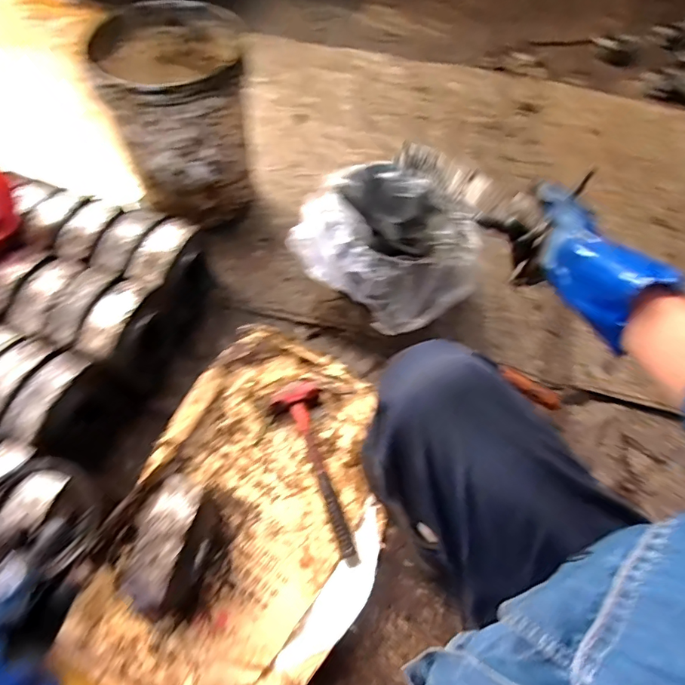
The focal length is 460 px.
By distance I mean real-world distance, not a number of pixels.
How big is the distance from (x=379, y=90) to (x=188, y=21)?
557mm

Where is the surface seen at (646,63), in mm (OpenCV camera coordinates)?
(783, -717, 1232)

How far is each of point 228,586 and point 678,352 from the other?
0.69m

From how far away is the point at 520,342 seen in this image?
0.97m

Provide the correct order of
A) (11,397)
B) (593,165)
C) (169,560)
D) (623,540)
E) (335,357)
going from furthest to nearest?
1. (593,165)
2. (335,357)
3. (11,397)
4. (169,560)
5. (623,540)

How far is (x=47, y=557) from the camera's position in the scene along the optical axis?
1.135 feet

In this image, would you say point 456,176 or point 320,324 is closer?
point 456,176

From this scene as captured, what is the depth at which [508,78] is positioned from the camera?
129.2cm

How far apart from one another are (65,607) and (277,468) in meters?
0.49

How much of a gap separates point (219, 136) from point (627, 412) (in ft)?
3.10

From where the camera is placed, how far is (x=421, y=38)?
52.13 inches

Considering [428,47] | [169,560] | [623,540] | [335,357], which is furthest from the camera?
[428,47]

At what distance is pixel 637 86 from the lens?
123.5cm

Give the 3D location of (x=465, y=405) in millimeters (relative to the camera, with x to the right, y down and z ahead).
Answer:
(100, 52, 376)

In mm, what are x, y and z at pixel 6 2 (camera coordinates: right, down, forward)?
(-1028, -1036, 1387)

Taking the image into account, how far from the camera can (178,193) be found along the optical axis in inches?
37.97

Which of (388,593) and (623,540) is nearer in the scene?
(623,540)

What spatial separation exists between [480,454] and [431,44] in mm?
1338

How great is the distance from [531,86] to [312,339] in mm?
946

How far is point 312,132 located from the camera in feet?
4.04

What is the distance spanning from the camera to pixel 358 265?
84.7cm

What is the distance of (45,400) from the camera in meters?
0.68

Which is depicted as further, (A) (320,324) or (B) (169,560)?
(A) (320,324)
